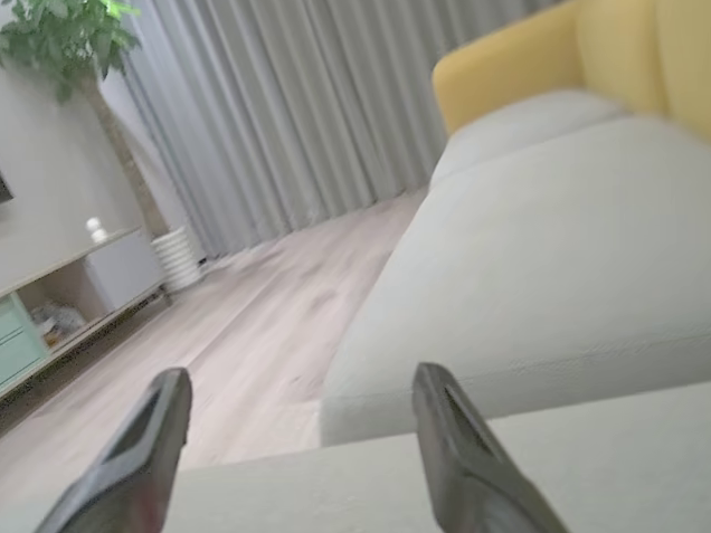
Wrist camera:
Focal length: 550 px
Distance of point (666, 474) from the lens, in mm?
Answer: 275 millimetres
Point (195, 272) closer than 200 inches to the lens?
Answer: Yes
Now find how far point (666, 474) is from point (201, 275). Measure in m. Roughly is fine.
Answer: 3.55 metres
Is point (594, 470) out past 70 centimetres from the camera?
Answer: No
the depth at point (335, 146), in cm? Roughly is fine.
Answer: 370 centimetres
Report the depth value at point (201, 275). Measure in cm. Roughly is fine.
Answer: 362 centimetres
